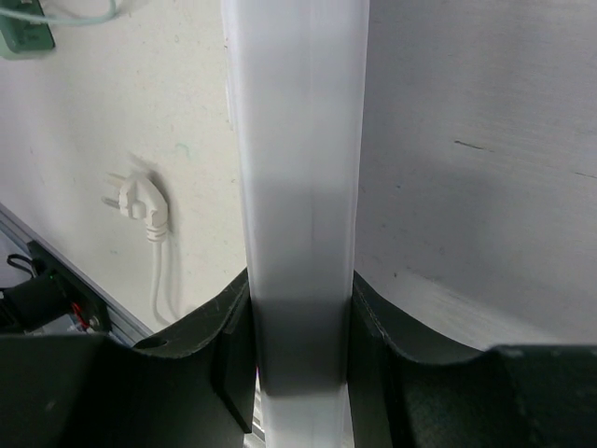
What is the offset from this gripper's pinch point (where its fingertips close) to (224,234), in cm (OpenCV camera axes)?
(-5.1, -1.5, 8.7)

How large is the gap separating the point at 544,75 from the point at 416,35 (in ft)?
0.137

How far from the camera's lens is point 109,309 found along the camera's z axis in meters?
0.451

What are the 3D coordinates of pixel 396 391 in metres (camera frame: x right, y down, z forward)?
(0.016, 0.029, 0.065)

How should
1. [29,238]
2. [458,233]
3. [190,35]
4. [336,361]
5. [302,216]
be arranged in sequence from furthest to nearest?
[29,238], [190,35], [458,233], [336,361], [302,216]

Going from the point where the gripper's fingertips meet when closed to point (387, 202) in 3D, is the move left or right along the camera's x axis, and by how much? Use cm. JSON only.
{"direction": "right", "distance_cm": 3.6}

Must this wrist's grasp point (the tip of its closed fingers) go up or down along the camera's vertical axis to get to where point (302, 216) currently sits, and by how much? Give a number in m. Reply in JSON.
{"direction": "up", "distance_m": 0.021}

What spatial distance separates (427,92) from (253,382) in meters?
0.115

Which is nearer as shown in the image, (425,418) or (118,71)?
(425,418)

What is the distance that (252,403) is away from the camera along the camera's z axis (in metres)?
0.120

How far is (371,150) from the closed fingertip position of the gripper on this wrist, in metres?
0.057

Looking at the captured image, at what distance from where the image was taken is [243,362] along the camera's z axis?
99 mm

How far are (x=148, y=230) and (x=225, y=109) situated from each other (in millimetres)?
130

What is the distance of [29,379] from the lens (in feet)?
0.101

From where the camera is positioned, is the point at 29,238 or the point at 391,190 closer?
the point at 391,190

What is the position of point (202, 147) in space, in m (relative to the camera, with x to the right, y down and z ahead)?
(-0.060, -0.049, 0.215)

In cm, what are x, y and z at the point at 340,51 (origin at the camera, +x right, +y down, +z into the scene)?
(0.7, -3.8, 7.7)

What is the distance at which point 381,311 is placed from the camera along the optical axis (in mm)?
99

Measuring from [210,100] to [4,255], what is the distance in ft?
2.342

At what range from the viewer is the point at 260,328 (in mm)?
109

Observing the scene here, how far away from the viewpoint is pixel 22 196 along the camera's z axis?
498 mm

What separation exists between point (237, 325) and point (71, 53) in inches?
11.06

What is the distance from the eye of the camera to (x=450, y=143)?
0.130 m

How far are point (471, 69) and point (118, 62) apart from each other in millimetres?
218

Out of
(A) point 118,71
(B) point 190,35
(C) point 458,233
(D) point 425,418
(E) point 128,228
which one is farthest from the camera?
(E) point 128,228

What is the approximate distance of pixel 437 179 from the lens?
0.138 meters
